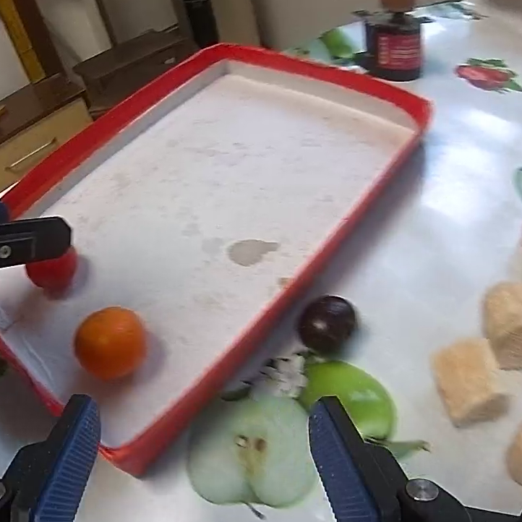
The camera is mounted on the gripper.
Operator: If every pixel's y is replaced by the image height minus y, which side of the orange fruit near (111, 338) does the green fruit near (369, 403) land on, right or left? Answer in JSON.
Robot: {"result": "right"}
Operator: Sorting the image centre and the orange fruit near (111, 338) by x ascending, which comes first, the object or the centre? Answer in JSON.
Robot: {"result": "the object"}
